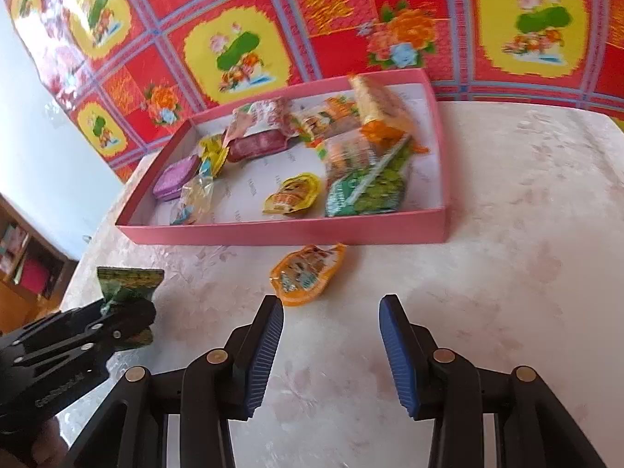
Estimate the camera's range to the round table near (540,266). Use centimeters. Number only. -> 12.6
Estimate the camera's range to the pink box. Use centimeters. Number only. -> 16.1
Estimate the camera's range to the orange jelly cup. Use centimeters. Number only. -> 14.6
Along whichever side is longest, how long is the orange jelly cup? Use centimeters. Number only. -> 4.3
